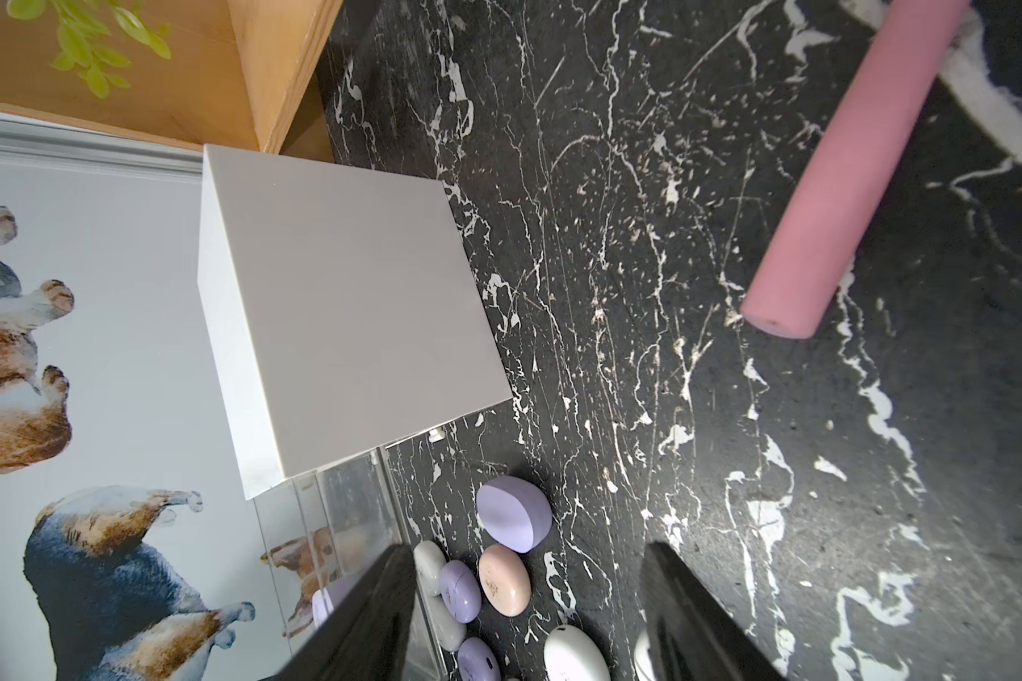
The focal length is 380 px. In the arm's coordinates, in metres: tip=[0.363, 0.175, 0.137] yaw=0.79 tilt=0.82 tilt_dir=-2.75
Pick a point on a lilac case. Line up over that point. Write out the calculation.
Lilac case: at (460, 589)
Spot straight below the gripper: (713, 426)
Offset right in the picture ~ -0.196 m
Offset up in the picture ~ -0.194 m
Picture right, in the arm's axes = (cos(yaw), sin(yaw)) = (cos(0.79), sin(0.79)) = (0.704, 0.710)
Picture up, in the arm's axes = (-sin(yaw), cos(yaw)) = (-0.710, 0.704)
Move = offset right * picture right + offset up * picture up = -0.196 * (0.704, 0.710) + (-0.194) * (-0.710, 0.704) = (0.000, -0.276) m
New position = tip + move = (0.363, 0.175) + (0.000, -0.276) = (0.363, -0.101) m
Length of the move = sqrt(0.000**2 + (-0.276)**2) = 0.276 m
Already lined up (within 0.02 m)? 0.276 >= 0.02, so no
